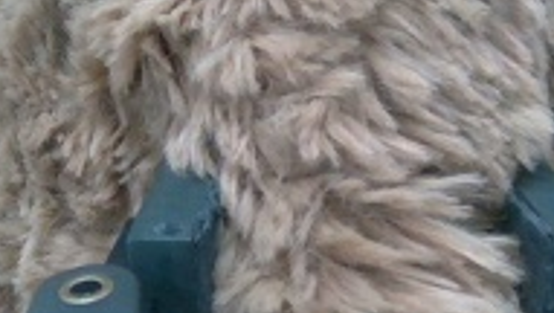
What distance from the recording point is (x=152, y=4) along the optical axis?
87mm

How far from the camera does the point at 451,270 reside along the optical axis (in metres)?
0.077

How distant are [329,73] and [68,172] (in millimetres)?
42

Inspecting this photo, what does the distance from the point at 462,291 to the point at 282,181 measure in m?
0.026

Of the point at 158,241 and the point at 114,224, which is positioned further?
the point at 114,224

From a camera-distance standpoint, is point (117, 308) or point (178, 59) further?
point (178, 59)

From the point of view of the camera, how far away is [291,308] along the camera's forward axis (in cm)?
7.6

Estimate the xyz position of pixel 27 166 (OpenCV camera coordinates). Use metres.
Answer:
(-0.038, 0.002, 0.097)

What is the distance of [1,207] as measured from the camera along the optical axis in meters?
0.099

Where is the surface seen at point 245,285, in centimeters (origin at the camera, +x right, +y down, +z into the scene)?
(-0.4, 1.6, 7.8)

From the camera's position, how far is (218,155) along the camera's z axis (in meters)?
0.084

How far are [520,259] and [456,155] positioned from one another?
1.5 centimetres

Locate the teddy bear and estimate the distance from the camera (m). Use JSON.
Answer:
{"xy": [332, 62], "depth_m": 0.082}

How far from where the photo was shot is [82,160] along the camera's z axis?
9.3 centimetres

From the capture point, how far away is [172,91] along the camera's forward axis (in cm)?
8.6

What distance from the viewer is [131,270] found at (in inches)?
2.91

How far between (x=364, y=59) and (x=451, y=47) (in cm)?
1.2
